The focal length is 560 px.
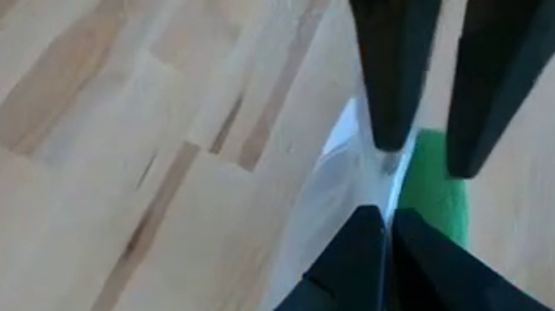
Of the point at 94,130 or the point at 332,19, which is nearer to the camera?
the point at 94,130

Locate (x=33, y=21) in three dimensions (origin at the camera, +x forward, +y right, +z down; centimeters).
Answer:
(32.4, -13.5, -7.5)

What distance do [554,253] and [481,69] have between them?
264mm

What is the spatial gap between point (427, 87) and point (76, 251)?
253mm

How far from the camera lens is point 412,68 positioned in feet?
0.445

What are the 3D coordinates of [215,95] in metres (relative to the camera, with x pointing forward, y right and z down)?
(0.338, -0.036, -0.036)

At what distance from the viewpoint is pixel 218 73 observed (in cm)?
34.6

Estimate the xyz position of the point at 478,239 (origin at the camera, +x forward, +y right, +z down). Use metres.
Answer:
(0.351, 0.130, 0.054)

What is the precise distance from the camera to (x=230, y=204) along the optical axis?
0.313m

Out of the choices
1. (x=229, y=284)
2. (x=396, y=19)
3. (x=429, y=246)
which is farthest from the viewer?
(x=229, y=284)

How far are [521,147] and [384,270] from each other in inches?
14.07

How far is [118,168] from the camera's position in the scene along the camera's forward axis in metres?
0.303

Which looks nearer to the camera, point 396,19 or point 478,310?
point 478,310

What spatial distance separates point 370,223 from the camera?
9.6 centimetres

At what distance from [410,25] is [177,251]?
0.646 ft

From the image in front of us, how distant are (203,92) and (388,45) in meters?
0.210

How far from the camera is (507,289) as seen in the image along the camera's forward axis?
7.0cm

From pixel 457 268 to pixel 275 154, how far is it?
260 millimetres

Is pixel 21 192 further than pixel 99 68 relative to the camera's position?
No

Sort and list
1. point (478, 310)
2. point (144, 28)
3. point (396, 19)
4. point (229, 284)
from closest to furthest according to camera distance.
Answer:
point (478, 310) < point (396, 19) < point (229, 284) < point (144, 28)

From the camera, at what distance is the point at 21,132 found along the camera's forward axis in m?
0.297

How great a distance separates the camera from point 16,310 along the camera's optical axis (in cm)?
26.3

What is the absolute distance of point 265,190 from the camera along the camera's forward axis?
0.322 metres
